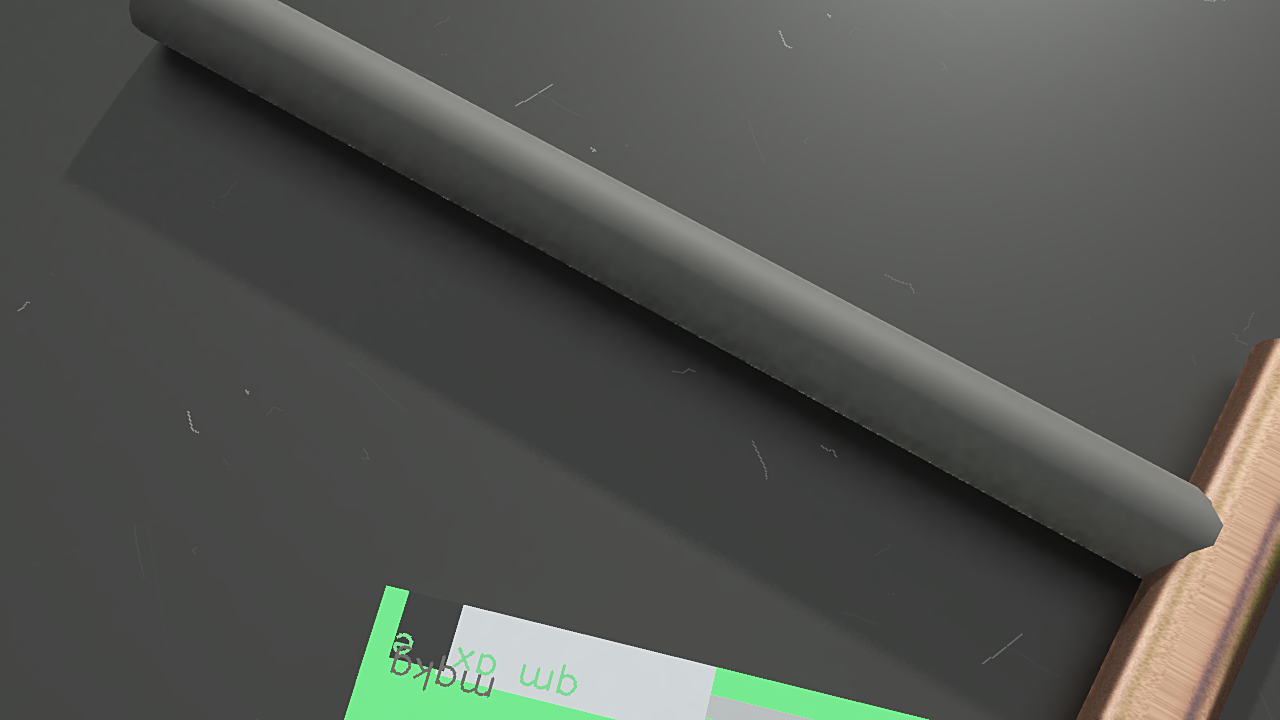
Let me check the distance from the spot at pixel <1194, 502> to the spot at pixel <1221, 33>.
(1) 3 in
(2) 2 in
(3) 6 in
(3) 6 in
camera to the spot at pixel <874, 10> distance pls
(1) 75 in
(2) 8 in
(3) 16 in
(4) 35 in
(3) 16 in
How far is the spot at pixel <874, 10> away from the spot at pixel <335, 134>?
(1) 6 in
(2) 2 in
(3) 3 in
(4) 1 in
(1) 6 in
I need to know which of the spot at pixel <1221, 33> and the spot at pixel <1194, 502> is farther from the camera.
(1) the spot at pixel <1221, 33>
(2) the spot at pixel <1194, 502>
(1) the spot at pixel <1221, 33>
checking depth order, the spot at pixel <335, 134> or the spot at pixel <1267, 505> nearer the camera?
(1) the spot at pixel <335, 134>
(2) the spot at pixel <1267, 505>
(2) the spot at pixel <1267, 505>
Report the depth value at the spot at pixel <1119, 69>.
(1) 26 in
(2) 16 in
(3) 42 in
(2) 16 in
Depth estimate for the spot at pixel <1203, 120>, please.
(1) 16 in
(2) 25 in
(1) 16 in
